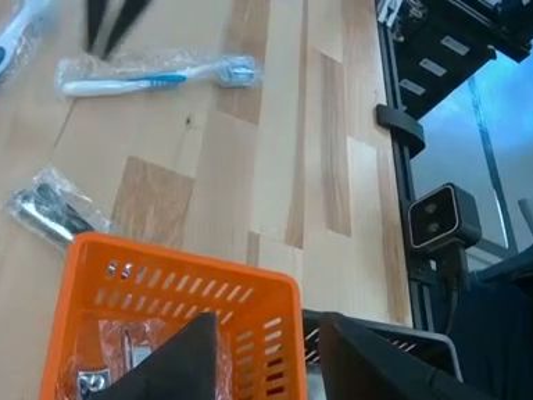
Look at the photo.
- Should an alarm that triggers when the small silvery packet located at (x=54, y=210) is left of the gripper in the camera view stay silent?
- no
- To centre the small silvery packet located at (x=54, y=210) by trimming the frame, which side should I trim, right or left?
- right
